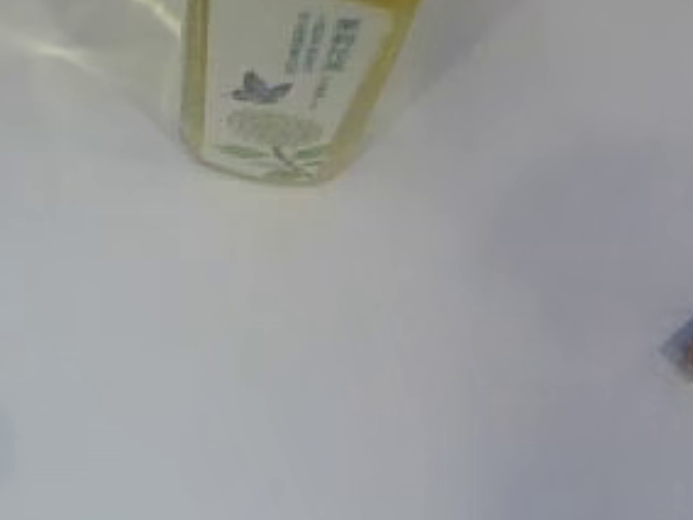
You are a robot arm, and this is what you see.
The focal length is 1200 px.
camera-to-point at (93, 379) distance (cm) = 37
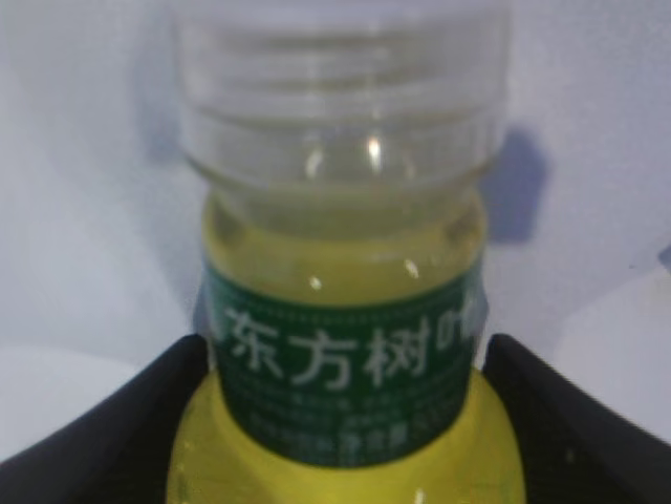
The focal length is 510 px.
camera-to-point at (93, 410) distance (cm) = 9
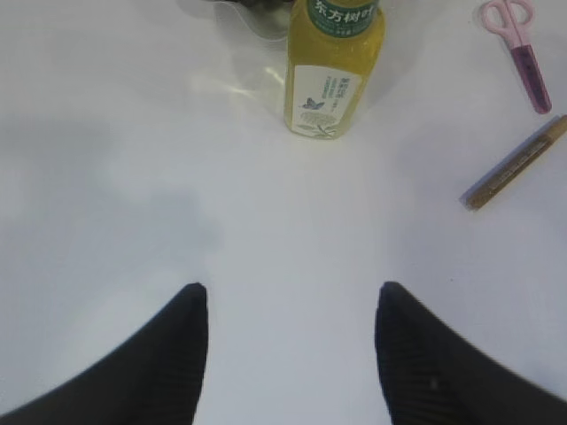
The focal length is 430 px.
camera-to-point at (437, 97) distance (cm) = 40
